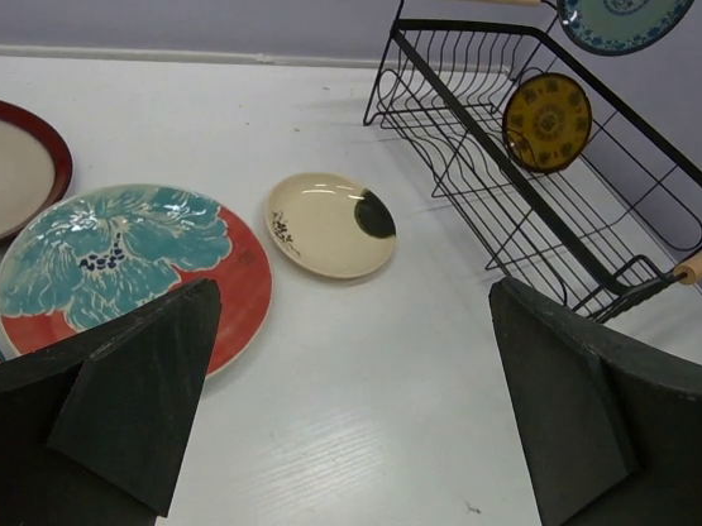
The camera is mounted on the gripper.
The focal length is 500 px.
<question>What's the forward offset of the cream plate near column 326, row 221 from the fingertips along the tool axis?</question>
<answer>It's 28.1 cm.</answer>
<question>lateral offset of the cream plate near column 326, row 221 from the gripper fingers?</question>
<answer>Roughly 4.7 cm to the left for the cream plate near column 326, row 221.</answer>
